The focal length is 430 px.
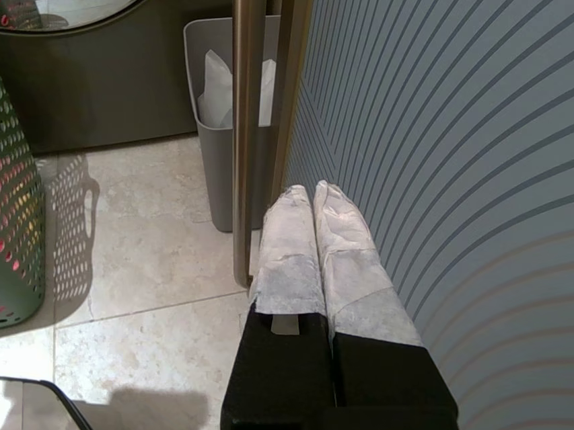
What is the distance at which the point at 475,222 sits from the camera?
0.740 ft

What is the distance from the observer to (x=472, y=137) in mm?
216

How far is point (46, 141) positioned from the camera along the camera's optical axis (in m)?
0.854

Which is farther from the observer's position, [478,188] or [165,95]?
[165,95]

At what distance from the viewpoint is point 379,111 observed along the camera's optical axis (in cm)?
29.6

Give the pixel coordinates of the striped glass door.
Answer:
[516,175]

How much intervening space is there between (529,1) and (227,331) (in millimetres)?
665

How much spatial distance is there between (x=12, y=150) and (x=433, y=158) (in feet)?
2.129

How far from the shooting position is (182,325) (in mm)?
737

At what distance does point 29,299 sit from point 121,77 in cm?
41.2

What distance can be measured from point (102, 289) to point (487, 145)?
710 millimetres

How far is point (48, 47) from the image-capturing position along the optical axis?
699 millimetres

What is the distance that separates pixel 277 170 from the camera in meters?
0.500

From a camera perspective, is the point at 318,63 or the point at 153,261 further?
the point at 153,261

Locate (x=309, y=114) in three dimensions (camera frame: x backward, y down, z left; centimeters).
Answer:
(-42.6, -9.8, -2.1)

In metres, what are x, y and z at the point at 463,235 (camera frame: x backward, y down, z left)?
(-0.237, 0.011, -0.095)

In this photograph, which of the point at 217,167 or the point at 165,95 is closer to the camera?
the point at 217,167

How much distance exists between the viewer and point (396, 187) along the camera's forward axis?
293 millimetres
